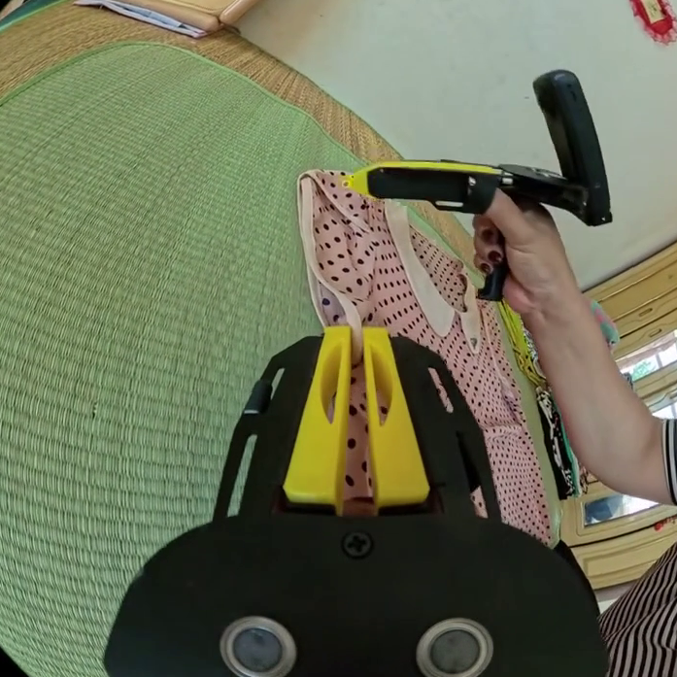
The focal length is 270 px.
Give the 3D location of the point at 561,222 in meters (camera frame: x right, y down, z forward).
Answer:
(0.911, -0.482, 0.827)

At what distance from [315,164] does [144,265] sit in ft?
0.858

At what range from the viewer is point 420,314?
342 millimetres

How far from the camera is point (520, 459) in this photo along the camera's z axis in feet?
1.306

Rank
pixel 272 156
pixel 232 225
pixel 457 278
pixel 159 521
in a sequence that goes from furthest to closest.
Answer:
pixel 457 278, pixel 272 156, pixel 232 225, pixel 159 521

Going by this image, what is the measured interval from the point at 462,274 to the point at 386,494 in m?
0.569

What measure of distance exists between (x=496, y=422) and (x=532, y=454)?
0.617 ft

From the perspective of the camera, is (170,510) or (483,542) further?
(170,510)

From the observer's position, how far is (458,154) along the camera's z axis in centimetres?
62.2

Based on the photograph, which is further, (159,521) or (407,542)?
(159,521)

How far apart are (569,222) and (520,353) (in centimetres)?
69.9

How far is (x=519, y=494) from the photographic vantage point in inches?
13.66

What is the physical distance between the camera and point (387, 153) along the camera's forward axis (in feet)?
1.826

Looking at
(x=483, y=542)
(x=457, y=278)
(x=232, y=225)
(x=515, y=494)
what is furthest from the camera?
(x=457, y=278)

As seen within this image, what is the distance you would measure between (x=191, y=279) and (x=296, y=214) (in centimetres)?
13.3

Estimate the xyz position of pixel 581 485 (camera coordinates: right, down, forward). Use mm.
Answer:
(736, 454, 549)

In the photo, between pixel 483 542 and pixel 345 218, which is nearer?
pixel 483 542

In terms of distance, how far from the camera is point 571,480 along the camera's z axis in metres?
0.569

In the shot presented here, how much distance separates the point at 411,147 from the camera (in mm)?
612

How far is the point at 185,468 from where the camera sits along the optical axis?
0.115m

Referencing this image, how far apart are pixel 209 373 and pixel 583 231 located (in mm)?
1456

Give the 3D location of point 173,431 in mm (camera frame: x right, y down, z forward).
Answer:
(-84, 46, 119)

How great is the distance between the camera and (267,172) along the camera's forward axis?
240 millimetres
